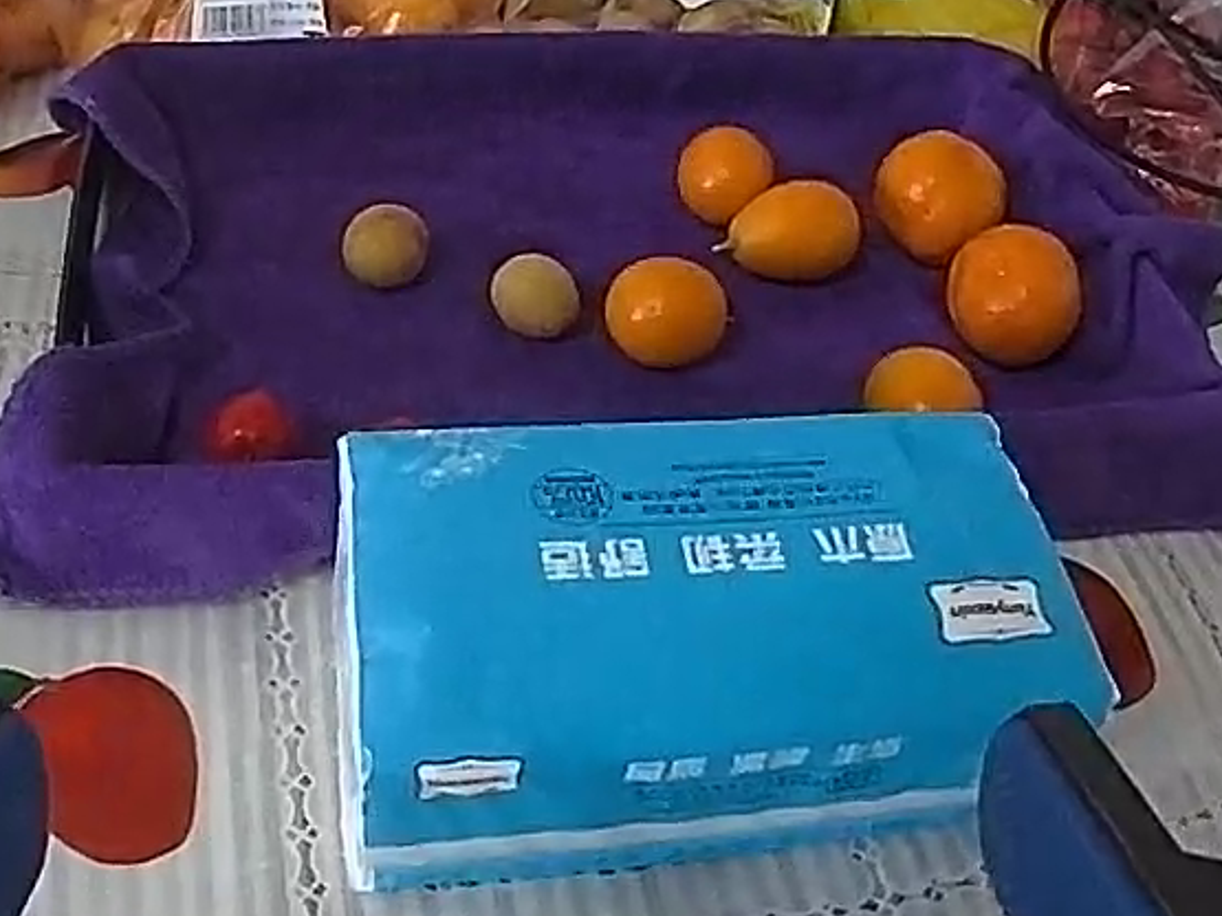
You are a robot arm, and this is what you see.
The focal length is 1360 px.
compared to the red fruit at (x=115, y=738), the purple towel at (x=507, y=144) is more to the right in this shot.
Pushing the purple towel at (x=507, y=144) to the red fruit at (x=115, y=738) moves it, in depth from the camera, closer
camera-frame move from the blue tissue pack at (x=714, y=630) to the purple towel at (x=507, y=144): 4.2 centimetres left, 12.9 centimetres up and 22.0 centimetres forward
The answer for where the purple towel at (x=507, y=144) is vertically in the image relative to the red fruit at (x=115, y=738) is up.
